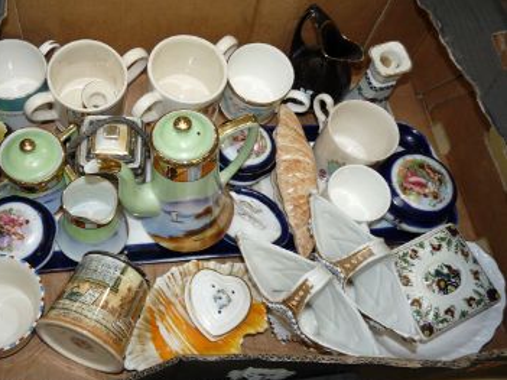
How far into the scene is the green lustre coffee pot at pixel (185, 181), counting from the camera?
Depth: 0.919 m.
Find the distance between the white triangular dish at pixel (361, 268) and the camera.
About 0.920 m from the camera.
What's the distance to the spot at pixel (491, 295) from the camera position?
Around 0.995 m.
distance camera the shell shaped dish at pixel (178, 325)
Maybe 0.990 m.
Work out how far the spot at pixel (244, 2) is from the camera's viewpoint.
It's 1.092 m away.
